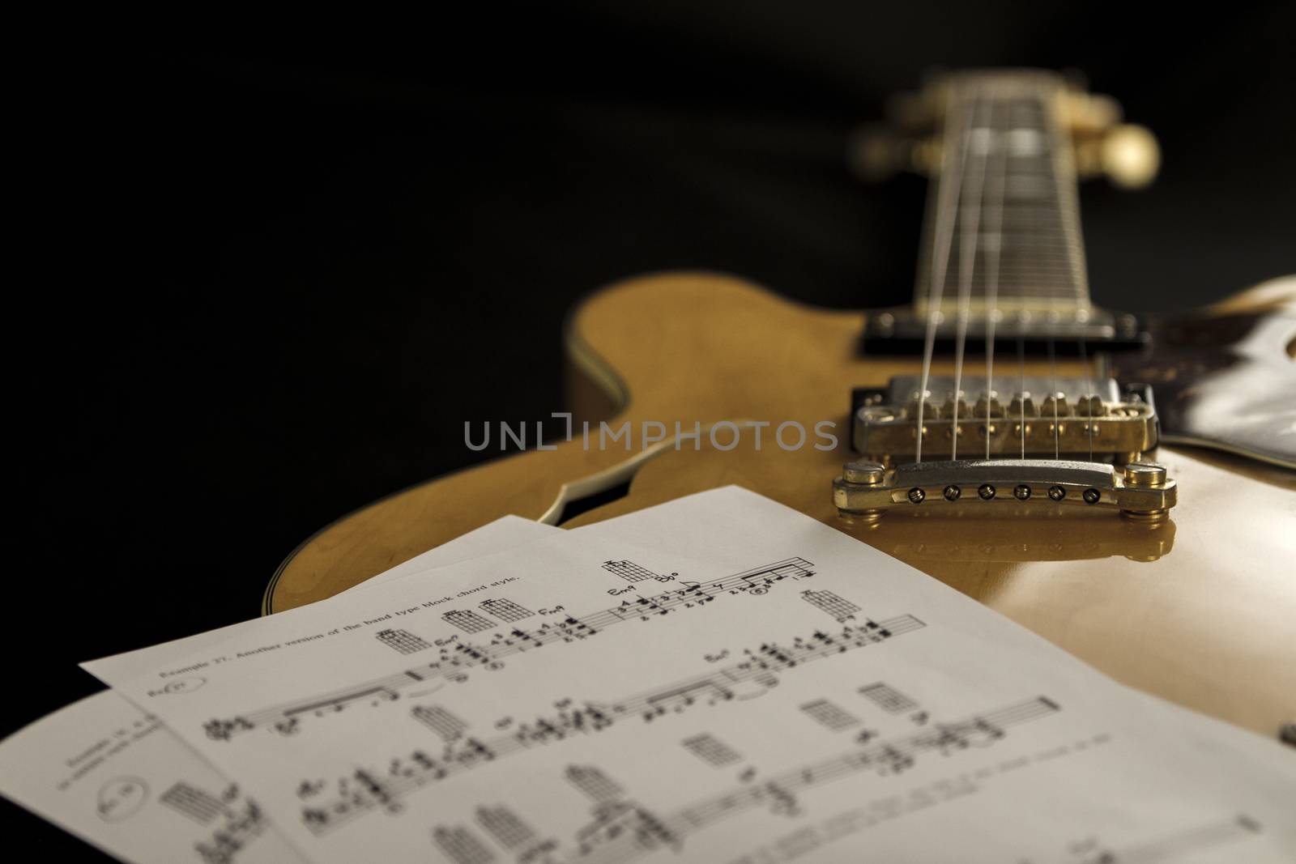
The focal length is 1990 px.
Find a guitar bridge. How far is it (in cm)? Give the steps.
Position in the image: (1003, 485)
Opposite edges: (833, 485), (1177, 490)
Span in the image = sqrt((1177 - 833)^2 + (490 - 485)^2) = 344 px
Actual span: about 9.8 cm
Distance = focal length * actual span / span in the image = 1990 * 9.8 / 344 = 56.7 cm
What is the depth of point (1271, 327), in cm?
69.2
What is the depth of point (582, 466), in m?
0.619
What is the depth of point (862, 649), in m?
0.502
